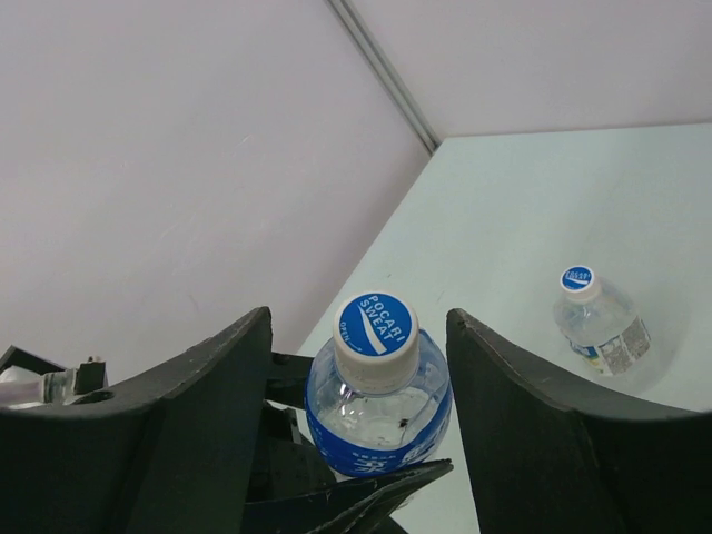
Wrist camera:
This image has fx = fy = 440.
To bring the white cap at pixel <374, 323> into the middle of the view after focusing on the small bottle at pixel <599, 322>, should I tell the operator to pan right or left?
Left.
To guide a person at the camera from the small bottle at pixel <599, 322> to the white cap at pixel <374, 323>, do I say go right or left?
Left.
